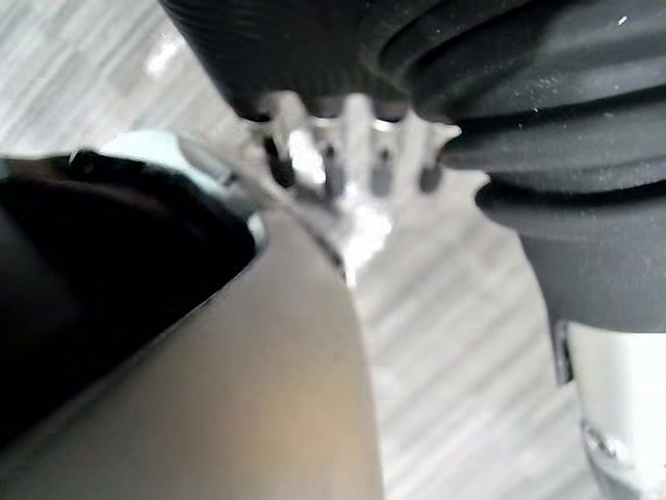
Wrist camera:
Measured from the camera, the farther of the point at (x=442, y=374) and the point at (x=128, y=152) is the point at (x=442, y=374).
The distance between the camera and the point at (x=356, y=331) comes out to 0.090 metres.
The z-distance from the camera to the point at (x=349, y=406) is 0.071 metres.
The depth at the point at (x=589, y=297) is 0.070 metres.
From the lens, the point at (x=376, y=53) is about 0.068 metres away.
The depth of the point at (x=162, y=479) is 0.063 metres.
